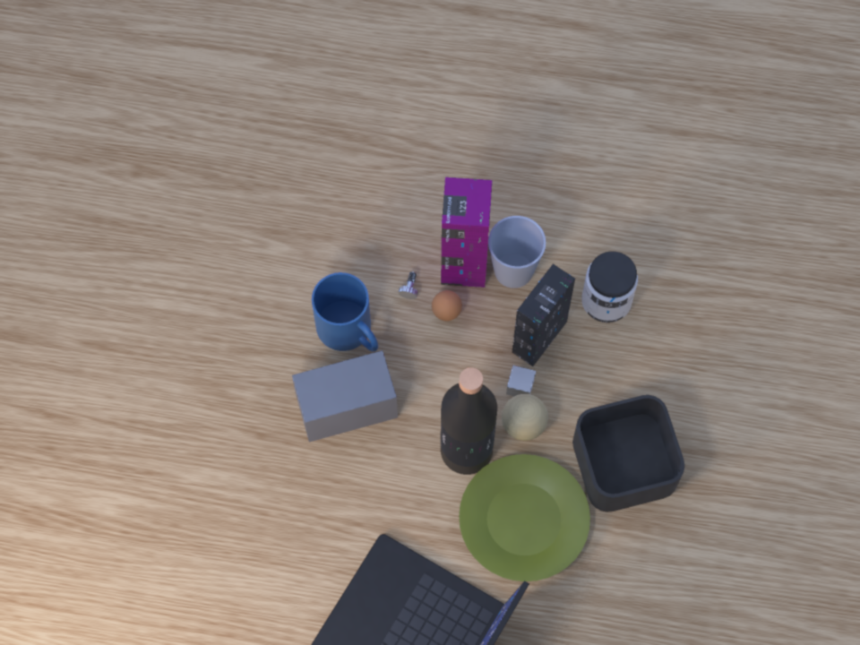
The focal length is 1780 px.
The range from the camera to the cup at pixel 516,250 is 266 cm.
Looking through the camera, the mug at pixel 343,313 is about 263 cm away.
The real-world distance between the spot at 717,87 and the bolt at pixel 408,288 is approximately 59 cm.
The range from the camera to the bolt at pixel 408,288 is 262 cm.
